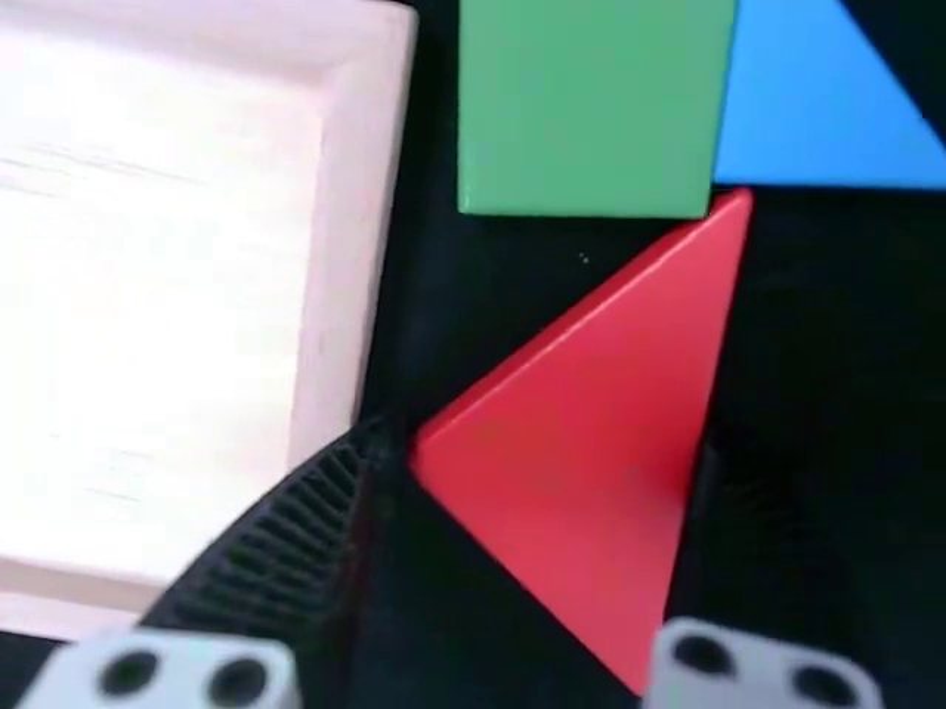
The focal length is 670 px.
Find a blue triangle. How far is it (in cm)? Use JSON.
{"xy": [821, 102], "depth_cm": 9.5}
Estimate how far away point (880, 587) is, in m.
0.13
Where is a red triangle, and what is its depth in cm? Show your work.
Position in the image: (593, 489)
Endpoints: (464, 395), (695, 446)
Size in the image = sqrt((695 - 464)^2 + (446 - 395)^2) = 237 px
True size: about 4.0 cm
Distance = focal length * true size / size in the image = 670 * 4.0 / 237 = 11.3 cm
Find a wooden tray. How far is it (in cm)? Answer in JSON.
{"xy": [362, 223], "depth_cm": 10.8}
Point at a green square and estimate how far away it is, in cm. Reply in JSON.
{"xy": [593, 102], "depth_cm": 9.7}
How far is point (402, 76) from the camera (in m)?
0.10
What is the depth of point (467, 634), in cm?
13.9
